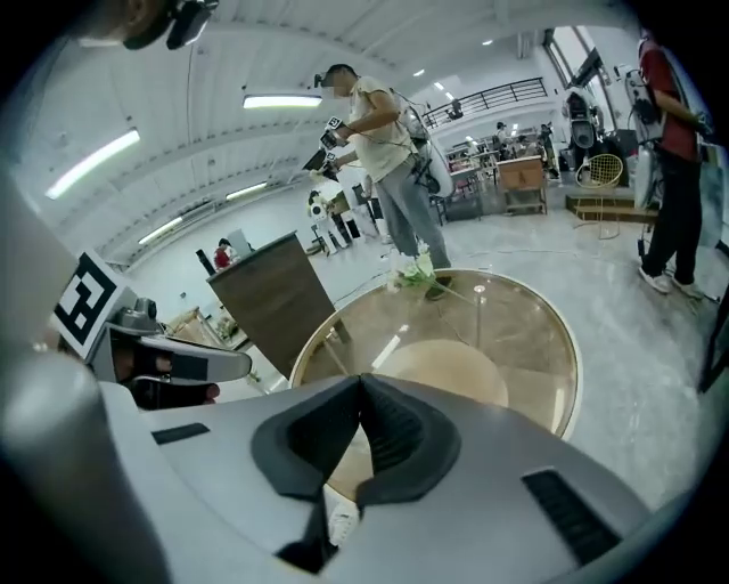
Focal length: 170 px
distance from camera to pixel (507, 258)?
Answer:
114.3 centimeters from the camera.
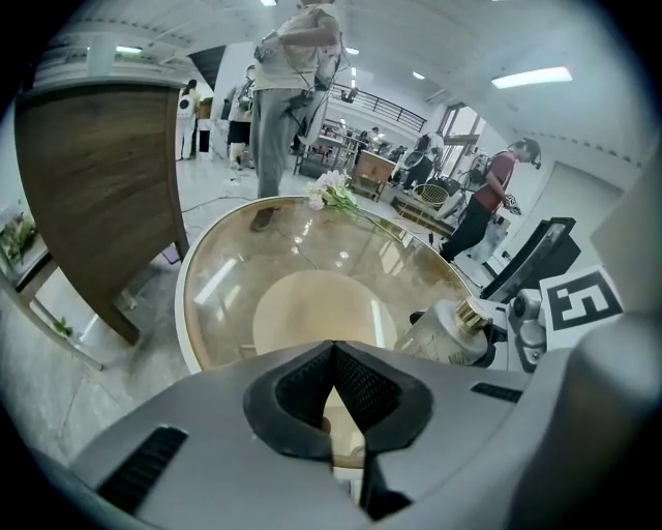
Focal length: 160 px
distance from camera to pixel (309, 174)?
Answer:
259.4 centimeters from the camera.
